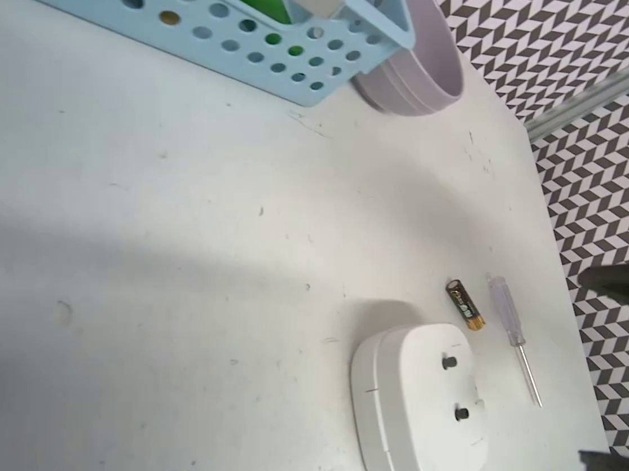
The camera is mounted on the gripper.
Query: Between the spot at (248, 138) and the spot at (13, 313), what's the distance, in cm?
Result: 14.1 centimetres
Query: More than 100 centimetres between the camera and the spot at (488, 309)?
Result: No
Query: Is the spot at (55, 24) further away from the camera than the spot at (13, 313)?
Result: Yes
